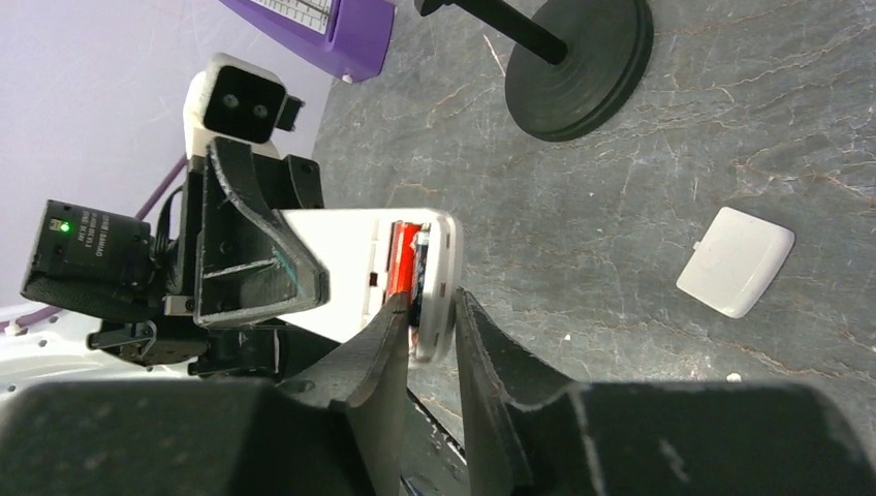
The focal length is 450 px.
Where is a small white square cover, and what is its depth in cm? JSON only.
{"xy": [743, 248], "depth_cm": 22.0}
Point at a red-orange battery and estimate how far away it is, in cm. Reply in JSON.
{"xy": [403, 253], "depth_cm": 15.6}
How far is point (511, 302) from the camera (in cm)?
33.7
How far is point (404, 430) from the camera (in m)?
0.410
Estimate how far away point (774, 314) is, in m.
0.210
